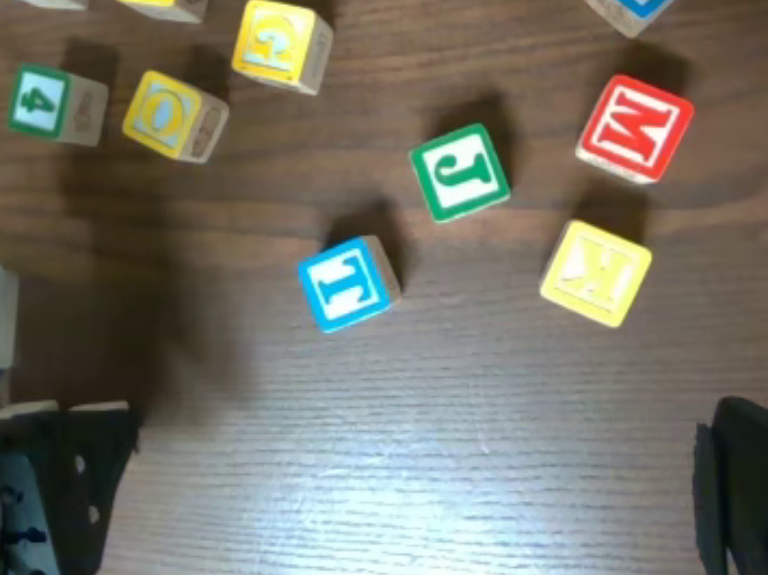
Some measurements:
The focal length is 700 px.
Input: To switch this shot from landscape to portrait, suppose you rotate it a quarter turn to the left, counterclockwise. Would the green-framed cube at (455,163) then sit above or below the yellow-faced block at (600,262)?
Output: below
Input: Suppose the image is mirrored so that its top and bottom trade places. Is the yellow-faced block at (600,262) then on the left or right side?
Output: right
Input: Rotate this image 180 degrees: would the green-framed cube at (455,163) then appear lower than the yellow-faced block at (600,262)?
Output: yes
Input: Splitting the image down the middle, would the left piece hold less or more of the yellowish block at (176,115) than the right piece?
Output: more
Input: The yellowish block at (176,115) would end up on which side, right or left, if the picture were turned through 180°?
Output: right
Input: If a tag for the gripper must sit beside it facing away from the green-framed cube at (455,163), should it go on the gripper's right or left side?
Output: left
